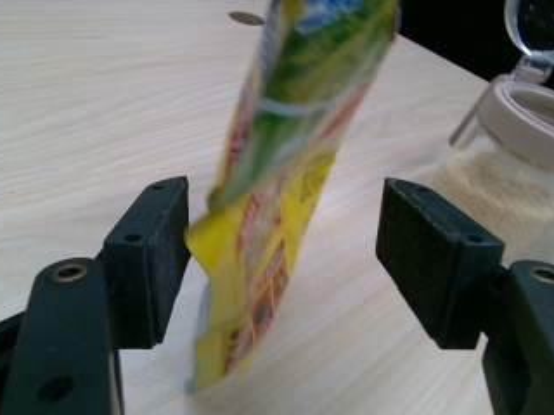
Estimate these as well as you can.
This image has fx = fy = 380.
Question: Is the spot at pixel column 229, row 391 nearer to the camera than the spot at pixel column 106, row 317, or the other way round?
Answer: the spot at pixel column 106, row 317

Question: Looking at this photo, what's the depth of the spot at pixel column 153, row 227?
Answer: 80 mm

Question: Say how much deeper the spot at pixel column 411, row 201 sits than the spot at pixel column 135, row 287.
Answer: 21 mm

